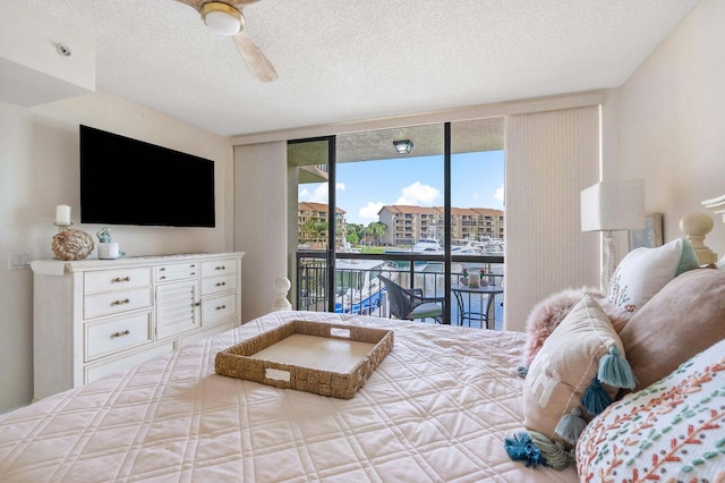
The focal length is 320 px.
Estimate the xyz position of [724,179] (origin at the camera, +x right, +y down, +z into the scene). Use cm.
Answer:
(171, -29, 154)

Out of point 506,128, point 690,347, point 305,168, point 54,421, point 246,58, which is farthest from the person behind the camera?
point 305,168

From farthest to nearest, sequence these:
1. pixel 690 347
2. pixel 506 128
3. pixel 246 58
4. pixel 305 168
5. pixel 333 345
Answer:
pixel 305 168 → pixel 506 128 → pixel 246 58 → pixel 333 345 → pixel 690 347

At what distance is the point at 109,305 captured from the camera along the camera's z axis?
7.59 feet

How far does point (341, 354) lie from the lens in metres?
1.39

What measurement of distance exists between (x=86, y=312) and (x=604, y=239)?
11.6 feet

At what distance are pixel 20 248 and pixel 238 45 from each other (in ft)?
6.92

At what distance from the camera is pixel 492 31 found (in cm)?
194

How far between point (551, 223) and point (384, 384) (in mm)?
2492

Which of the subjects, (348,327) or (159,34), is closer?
(348,327)

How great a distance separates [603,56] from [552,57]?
0.34 meters

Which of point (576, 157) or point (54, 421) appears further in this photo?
point (576, 157)

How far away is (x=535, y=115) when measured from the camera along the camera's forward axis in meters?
2.93

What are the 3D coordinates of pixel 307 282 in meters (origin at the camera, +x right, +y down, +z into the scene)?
(-0.74, 0.55, 4.35)

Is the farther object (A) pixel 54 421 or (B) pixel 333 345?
(B) pixel 333 345

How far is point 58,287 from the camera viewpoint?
2146 mm

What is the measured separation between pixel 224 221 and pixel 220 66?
210cm

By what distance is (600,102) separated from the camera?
2713 mm

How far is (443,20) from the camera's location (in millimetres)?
1845

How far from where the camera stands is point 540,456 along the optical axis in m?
0.72

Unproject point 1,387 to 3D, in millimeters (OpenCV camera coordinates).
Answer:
(-2404, 970, 2162)

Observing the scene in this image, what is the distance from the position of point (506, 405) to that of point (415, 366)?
0.36 metres

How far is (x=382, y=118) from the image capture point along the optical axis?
11.0 ft
